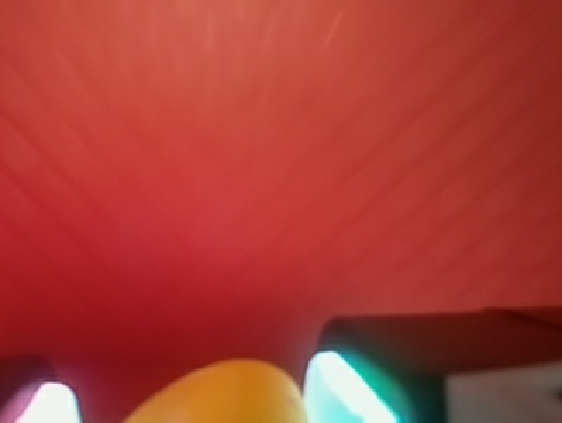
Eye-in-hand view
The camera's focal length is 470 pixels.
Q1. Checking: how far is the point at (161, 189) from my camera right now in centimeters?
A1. 9.5 cm

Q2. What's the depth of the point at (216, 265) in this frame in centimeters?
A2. 10.1 cm

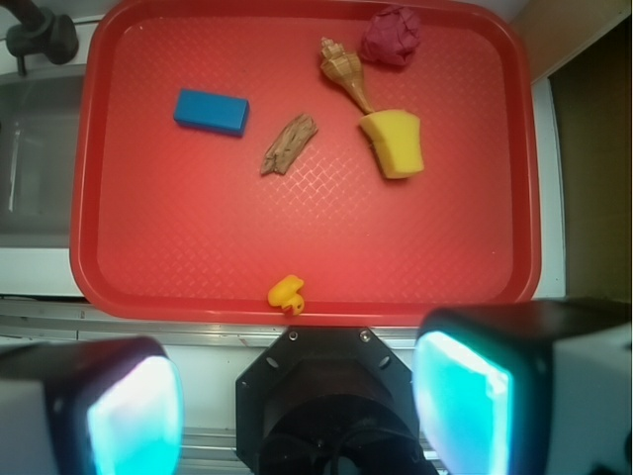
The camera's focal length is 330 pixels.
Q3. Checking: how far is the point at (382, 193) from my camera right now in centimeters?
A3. 28.9 cm

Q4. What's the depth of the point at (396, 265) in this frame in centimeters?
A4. 28.6 cm

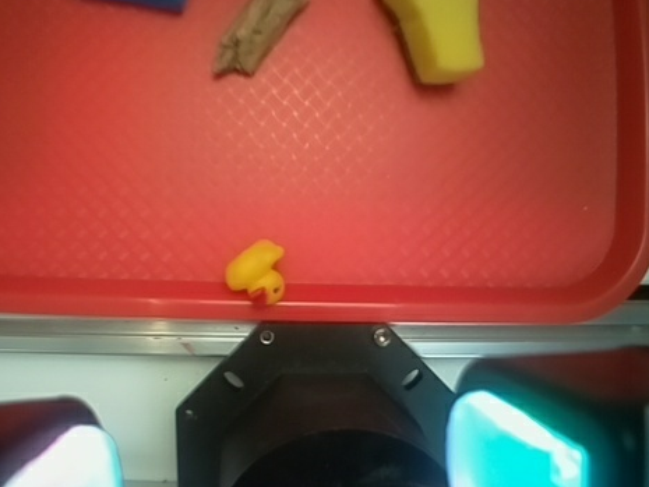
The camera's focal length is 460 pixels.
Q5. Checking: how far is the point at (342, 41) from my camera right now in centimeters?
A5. 25.0 cm

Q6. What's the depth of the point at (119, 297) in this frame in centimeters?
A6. 22.2 cm

